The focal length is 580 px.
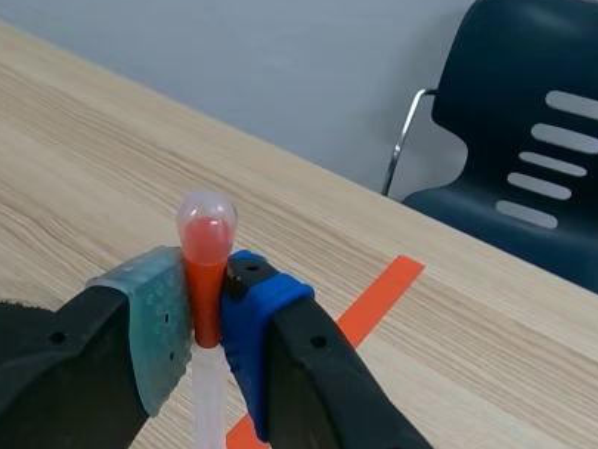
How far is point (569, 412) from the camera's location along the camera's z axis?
32.2 centimetres

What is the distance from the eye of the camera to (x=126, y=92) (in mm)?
560

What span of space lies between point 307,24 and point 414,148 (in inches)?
11.01

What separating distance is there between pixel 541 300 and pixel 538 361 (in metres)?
0.062

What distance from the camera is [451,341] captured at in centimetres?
35.1

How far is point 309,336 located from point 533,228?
0.974 metres

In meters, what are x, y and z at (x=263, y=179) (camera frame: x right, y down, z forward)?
(-0.029, -0.036, 0.469)

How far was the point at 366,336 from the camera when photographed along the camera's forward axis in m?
0.342

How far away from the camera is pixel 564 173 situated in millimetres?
943

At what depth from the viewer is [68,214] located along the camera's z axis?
1.265 ft

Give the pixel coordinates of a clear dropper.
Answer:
(204, 238)

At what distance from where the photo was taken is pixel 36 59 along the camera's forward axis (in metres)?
0.587

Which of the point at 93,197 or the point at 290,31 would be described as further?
the point at 290,31

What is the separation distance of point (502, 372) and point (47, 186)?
0.329 m

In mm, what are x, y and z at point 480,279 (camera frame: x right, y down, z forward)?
(125, 39, 408)

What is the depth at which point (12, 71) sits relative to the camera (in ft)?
1.820

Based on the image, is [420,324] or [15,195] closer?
[420,324]

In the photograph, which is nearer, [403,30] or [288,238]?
[288,238]
